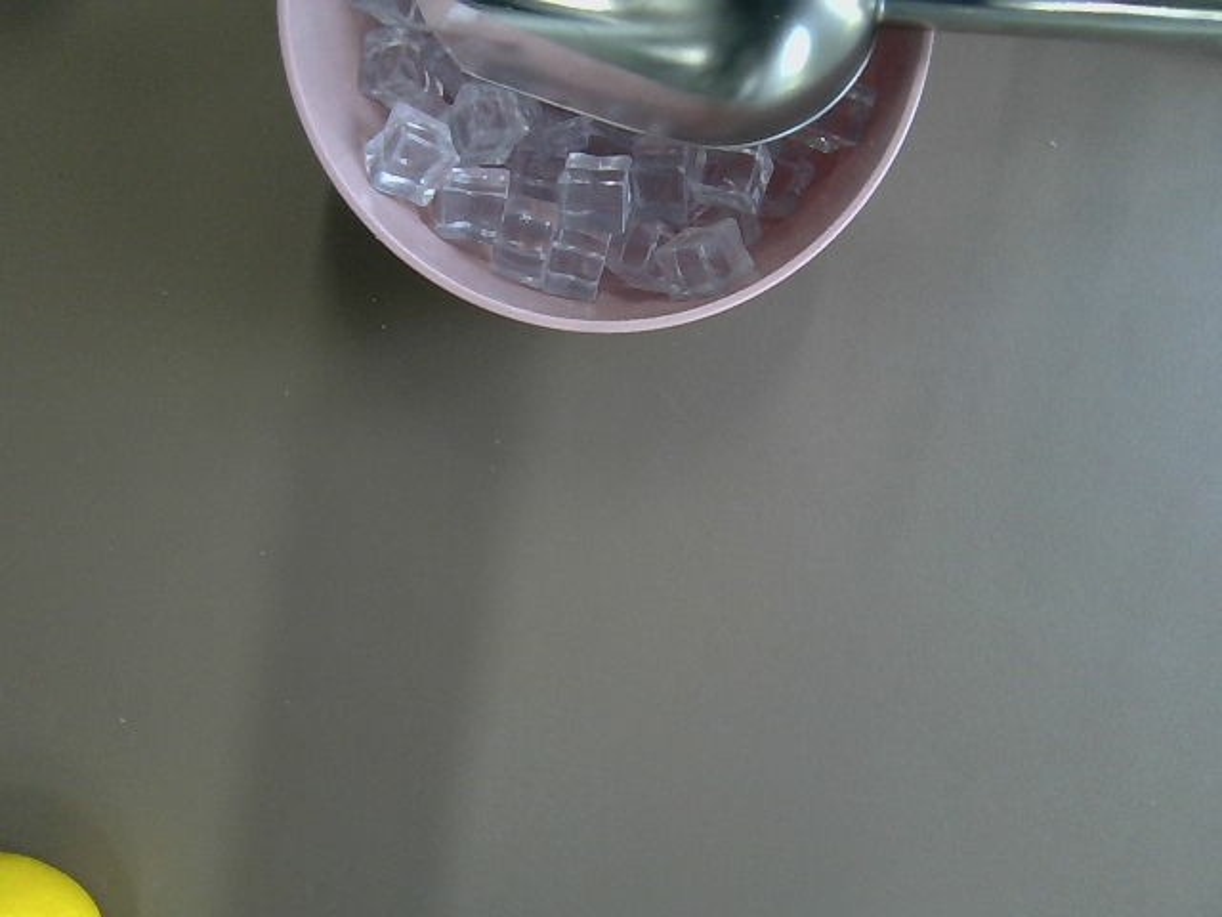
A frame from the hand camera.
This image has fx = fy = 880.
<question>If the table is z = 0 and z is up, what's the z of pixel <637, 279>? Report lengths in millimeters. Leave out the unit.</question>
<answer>53</answer>
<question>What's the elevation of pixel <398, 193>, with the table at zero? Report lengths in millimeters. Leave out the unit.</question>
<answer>63</answer>
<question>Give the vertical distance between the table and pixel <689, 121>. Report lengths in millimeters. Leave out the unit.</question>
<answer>87</answer>
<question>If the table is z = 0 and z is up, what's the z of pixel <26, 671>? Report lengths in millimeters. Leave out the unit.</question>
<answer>0</answer>
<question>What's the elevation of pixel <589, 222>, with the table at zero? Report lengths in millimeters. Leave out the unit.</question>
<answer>54</answer>
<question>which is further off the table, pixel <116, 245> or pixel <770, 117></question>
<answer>pixel <770, 117></answer>
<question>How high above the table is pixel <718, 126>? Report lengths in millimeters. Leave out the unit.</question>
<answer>88</answer>
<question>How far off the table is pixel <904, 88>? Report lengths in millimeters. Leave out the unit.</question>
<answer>90</answer>
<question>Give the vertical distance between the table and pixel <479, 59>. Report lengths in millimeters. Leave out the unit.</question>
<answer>72</answer>
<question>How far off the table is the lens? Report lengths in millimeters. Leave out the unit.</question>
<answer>369</answer>
